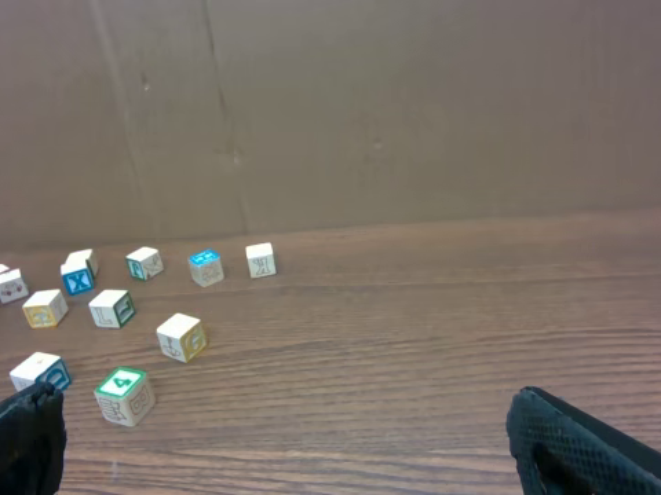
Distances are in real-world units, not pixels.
straight-line distance the spot at pixel (441, 103) to the spot at pixel (583, 275):
0.26 m
measured depth of the spot at pixel (583, 275):
0.47 m
the spot at pixel (441, 103) depth:
0.56 m
depth of the spot at pixel (273, 279):
0.52 m
the spot at pixel (313, 125) → the spot at pixel (273, 279) length:
0.21 m
the spot at pixel (159, 184) distance to camera:
0.62 m
camera range to the spot at pixel (358, 80):
0.55 m
